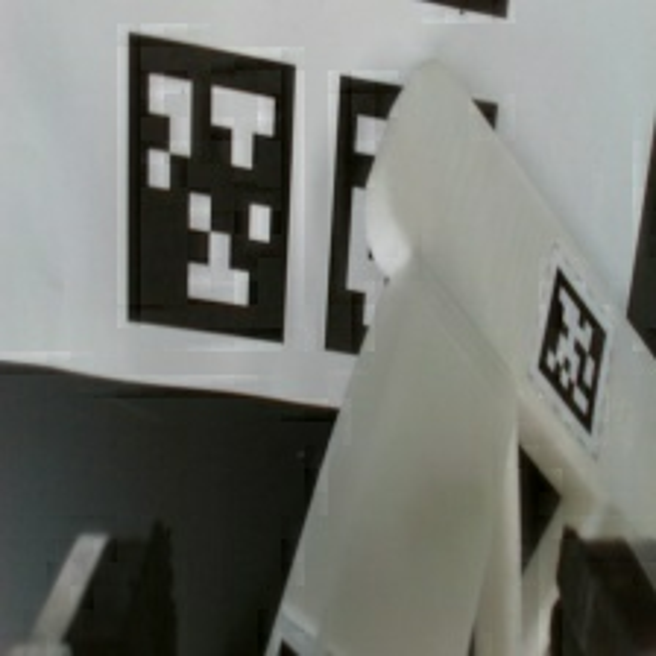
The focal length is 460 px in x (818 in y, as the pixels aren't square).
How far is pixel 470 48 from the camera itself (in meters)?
0.138

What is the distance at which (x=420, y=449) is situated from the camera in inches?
3.98

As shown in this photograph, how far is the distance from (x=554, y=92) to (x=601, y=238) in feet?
0.102

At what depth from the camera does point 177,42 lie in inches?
5.28

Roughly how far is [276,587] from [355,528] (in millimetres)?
75

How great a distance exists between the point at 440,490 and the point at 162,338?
0.298ft

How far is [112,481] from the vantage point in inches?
5.99

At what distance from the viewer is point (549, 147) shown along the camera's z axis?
0.469 feet

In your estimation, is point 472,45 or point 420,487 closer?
point 420,487

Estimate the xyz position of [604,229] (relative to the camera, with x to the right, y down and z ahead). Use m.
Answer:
(0.086, -0.017, 0.147)

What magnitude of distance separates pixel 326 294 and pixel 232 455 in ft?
0.143

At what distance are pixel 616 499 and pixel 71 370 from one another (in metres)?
0.163

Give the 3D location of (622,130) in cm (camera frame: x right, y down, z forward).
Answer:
(8.9, -3.3, 14.3)

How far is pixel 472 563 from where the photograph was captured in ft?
0.331

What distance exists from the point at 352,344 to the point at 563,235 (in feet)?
0.214

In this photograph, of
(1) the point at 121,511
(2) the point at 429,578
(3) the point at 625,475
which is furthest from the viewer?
(1) the point at 121,511

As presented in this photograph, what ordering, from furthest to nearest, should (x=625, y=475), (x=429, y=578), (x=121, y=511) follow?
(x=121, y=511), (x=625, y=475), (x=429, y=578)

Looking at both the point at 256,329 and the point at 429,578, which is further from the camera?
the point at 256,329

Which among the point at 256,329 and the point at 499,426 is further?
the point at 256,329

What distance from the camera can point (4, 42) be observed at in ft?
0.433

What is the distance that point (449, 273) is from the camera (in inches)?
4.70

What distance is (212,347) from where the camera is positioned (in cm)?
14.7

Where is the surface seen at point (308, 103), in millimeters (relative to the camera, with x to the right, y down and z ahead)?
(-7, -37, 138)
